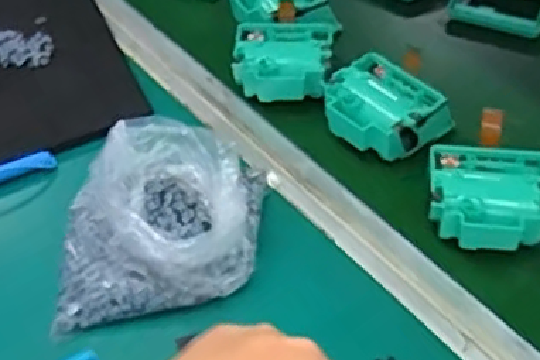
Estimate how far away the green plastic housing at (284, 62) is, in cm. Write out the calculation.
Opposite edges: (230, 65), (329, 65)
Actual span: about 7.7 cm
Span in pixels = 329 - 230 = 99 px
Focal length: about 810 px
Depth = focal length * actual span / span in pixels = 810 * 7.7 / 99 = 63.0 cm
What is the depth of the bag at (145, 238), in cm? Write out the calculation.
Opposite edges: (152, 115), (152, 314)
Actual span: about 12.6 cm
Span in pixels = 314 - 115 = 199 px
Depth = focal length * actual span / span in pixels = 810 * 12.6 / 199 = 51.3 cm
